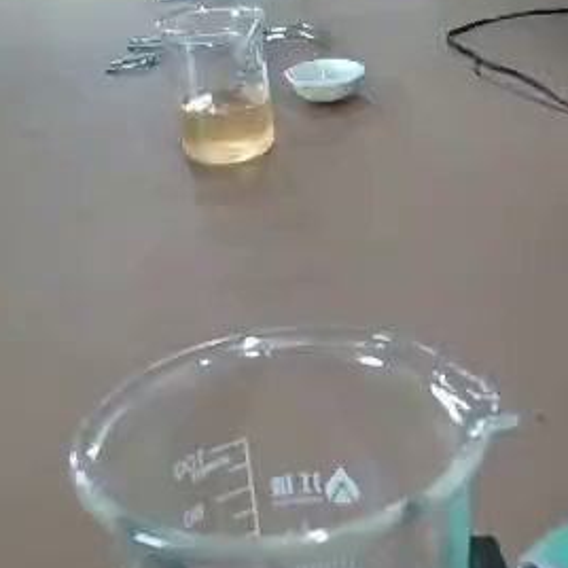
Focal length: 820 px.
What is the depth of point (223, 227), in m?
0.515
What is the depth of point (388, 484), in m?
0.146
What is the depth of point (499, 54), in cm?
79.8
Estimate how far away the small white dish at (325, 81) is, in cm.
72.9
